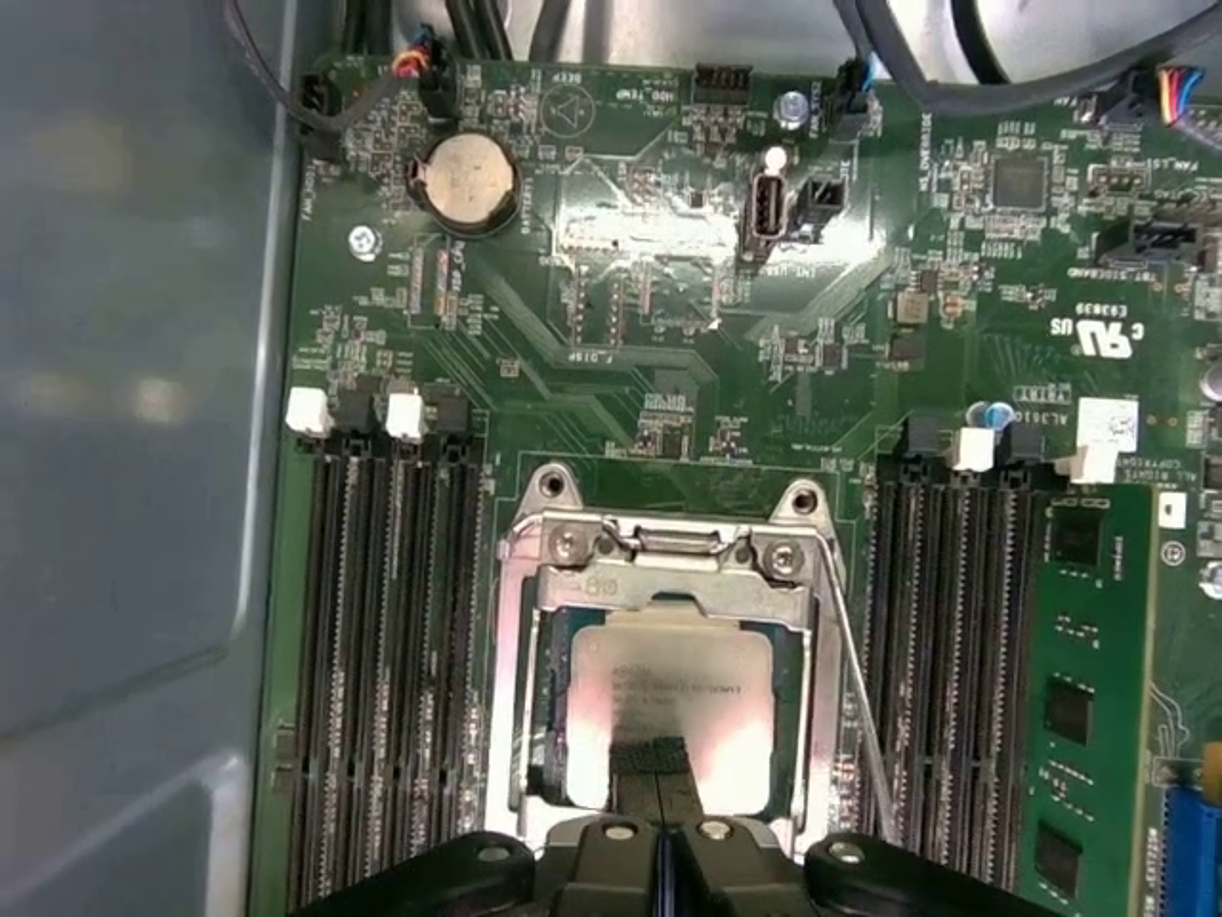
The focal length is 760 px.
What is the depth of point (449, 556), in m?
0.168
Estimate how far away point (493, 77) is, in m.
0.172
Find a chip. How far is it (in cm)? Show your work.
Position in the image: (1020, 176)
Opposite edges: (993, 183), (1045, 183)
Size in pixels = 1045 - 993 = 52 px
Physical size ≈ 1.1 cm
Depth = focal length · physical size / size in pixels = 760 · 1.1 / 52 = 16.1 cm
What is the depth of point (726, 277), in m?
0.169
